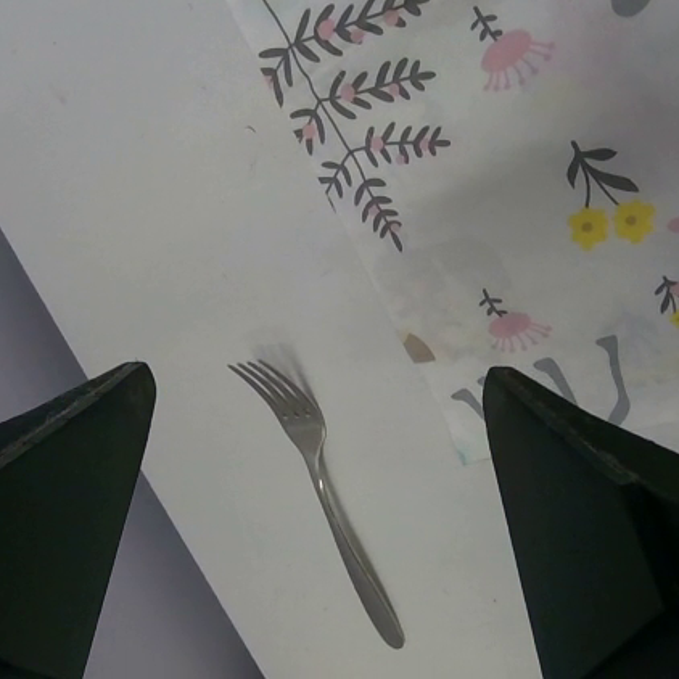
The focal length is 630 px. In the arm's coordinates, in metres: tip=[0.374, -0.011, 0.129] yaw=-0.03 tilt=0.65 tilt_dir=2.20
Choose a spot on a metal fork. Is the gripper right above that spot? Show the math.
Metal fork: pixel (295, 409)
Where the gripper would land: (451, 248)
Gap right in the image ≈ -0.076 m
Gap up in the image ≈ -0.096 m
Image right, in the arm's axes = (cos(yaw), sin(yaw)) = (cos(-0.03), sin(-0.03)) = (1.000, -0.030)
Image up, in the arm's axes = (-sin(yaw), cos(yaw)) = (0.030, 1.000)
Move = gap right × image right + gap up × image up = -0.076 × (1.000, -0.030) + (-0.096) × (0.030, 1.000) = (-0.079, -0.094) m
Target = tip + move = (0.374, -0.011) + (-0.079, -0.094) = (0.295, -0.105) m
Distance to move = √((-0.079)² + (-0.094)²) = 0.123 m
Lined up (within 0.02 m)? 0.123 ≥ 0.02, so no
